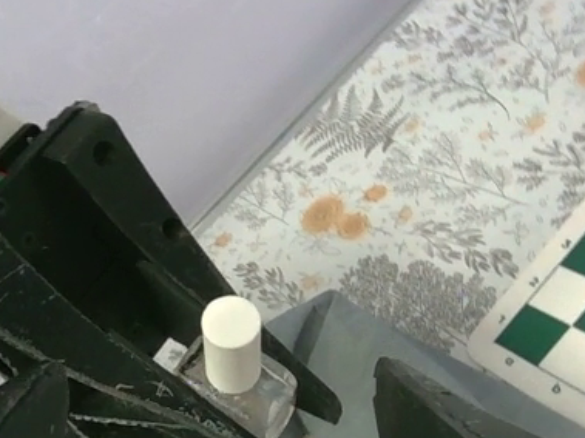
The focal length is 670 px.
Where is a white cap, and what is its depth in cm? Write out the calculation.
Pixel: (232, 318)
Edge pixels: (204, 345), (260, 345)
Apparent size = 260 - 204 = 56 px
Actual size ≈ 1.5 cm
Distance = focal length · actual size / apparent size = 670 · 1.5 / 56 = 17.9 cm
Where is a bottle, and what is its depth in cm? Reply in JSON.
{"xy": [236, 378], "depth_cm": 18.8}
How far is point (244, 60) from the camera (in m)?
0.772
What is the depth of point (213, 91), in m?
0.773
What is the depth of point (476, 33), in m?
0.659
